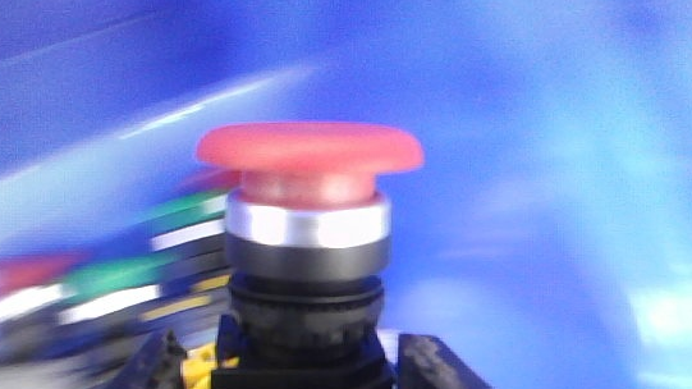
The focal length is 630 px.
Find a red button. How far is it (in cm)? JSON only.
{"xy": [317, 166], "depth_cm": 9.5}
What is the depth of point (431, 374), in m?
0.098
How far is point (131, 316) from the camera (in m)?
0.245
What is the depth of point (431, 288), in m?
0.246
